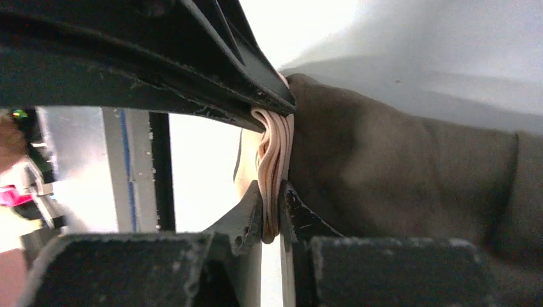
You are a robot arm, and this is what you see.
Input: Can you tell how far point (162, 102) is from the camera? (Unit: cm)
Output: Around 8.0 cm.
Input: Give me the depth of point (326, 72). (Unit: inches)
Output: Roughly 5.3 in.
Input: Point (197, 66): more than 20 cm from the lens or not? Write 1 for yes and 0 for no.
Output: 0
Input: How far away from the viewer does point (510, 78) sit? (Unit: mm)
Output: Roughly 90 mm from the viewpoint.
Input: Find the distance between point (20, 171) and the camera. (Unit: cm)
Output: About 78.1 cm from the camera.
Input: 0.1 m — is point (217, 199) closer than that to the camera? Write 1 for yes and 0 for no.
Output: 0
